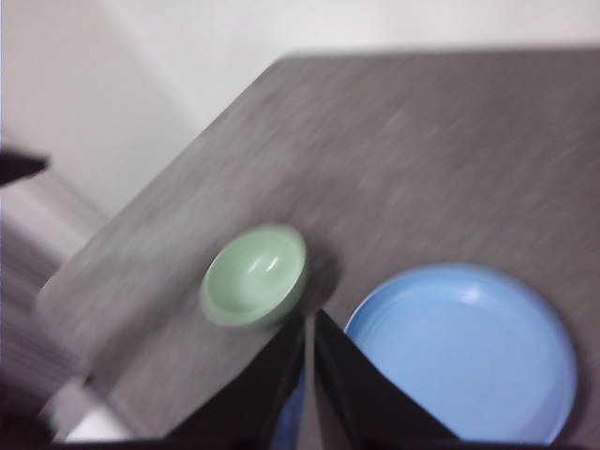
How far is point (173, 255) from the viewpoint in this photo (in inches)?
26.54

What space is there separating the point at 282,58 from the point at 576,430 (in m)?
0.909

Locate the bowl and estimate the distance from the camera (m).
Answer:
(255,272), 0.566 m

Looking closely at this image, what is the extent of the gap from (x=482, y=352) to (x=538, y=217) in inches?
6.61

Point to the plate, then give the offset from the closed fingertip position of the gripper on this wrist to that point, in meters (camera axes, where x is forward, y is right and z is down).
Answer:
(464,354), offset (0.278, 0.147, 0.095)

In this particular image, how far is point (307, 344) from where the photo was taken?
1.549 feet

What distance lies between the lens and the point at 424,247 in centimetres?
49.6

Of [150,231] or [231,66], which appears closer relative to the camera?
[150,231]

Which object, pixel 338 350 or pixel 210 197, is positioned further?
pixel 210 197

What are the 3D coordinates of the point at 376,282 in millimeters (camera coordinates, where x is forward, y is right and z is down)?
(490, 80, 69)

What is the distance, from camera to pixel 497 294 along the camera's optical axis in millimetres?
414

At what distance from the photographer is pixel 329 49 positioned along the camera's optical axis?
0.910m

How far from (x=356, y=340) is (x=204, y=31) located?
95.8cm

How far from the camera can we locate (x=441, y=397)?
1.256 ft

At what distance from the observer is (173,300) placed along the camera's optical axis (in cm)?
60.8

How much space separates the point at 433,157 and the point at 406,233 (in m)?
0.134

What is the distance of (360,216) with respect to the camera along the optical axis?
1.865ft

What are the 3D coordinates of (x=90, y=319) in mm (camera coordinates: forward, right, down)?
(654, -334, 147)

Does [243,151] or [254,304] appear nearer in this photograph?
[254,304]
